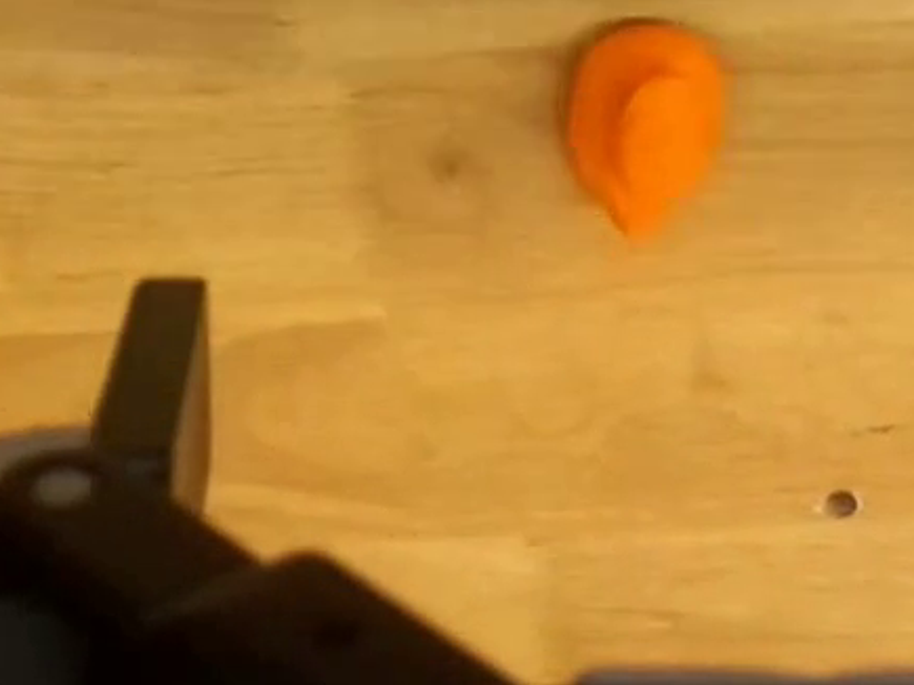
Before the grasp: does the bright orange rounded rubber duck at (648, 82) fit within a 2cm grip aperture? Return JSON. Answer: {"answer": false}
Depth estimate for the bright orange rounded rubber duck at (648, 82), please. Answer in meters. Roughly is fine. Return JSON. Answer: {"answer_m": 0.36}
